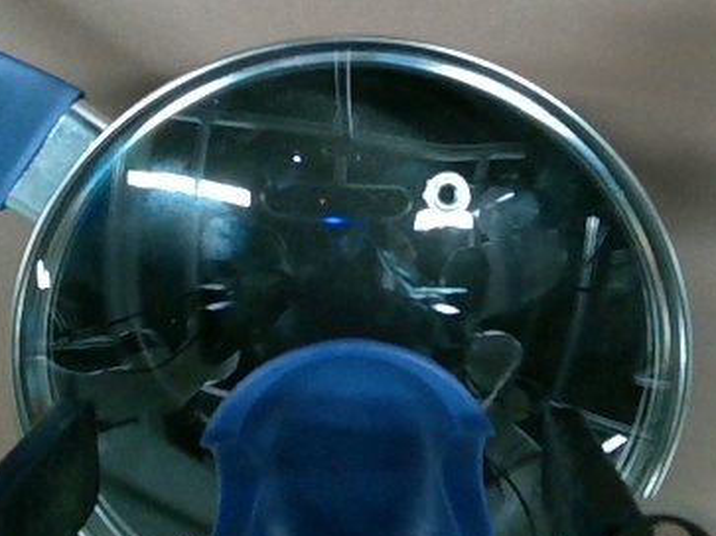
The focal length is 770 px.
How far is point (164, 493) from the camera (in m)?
0.198
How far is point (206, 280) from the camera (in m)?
0.186
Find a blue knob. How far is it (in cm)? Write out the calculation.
Location: (348, 473)
Edge pixels: (217, 482), (482, 482)
Span in the image = 482 − 217 = 265 px
Physical span ≈ 5.2 cm
Depth = focal length × physical span / span in the image = 770 × 5.2 / 265 = 15.1 cm
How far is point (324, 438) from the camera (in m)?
0.150
